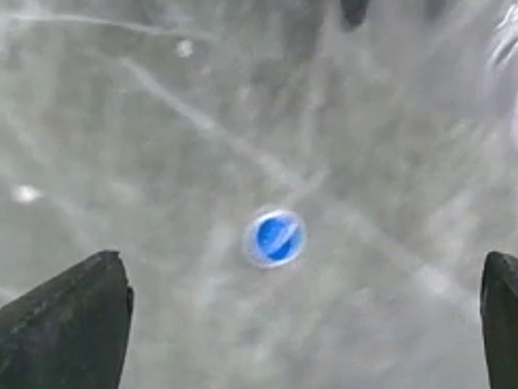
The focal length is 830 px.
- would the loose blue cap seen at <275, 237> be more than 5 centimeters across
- no
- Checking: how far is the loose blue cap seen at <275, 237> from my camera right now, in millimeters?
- about 443 millimeters
